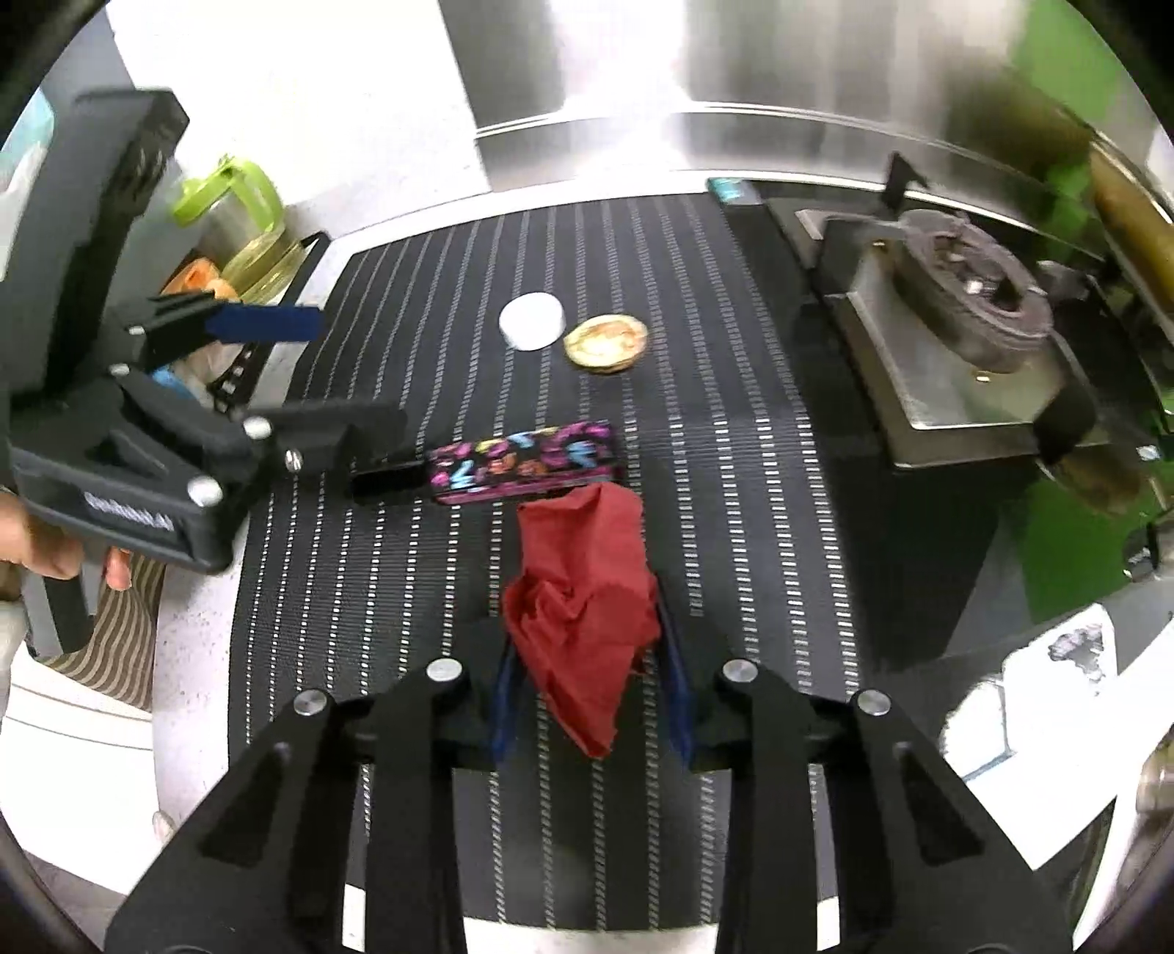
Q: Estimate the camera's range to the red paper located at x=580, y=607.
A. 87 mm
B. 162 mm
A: A
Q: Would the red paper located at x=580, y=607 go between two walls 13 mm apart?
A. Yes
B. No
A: B
